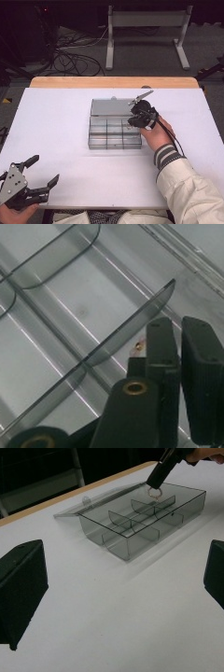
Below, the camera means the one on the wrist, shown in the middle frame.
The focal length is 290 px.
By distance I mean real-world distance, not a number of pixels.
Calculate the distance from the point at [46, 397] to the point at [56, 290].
6.4 centimetres
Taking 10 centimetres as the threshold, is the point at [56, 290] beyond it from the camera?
Yes
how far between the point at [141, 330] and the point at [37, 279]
6.4 centimetres
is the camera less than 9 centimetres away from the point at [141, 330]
No
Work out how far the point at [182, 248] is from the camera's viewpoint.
12.2 centimetres
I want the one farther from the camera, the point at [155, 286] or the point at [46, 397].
The point at [155, 286]
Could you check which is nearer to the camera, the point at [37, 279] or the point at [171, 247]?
The point at [171, 247]
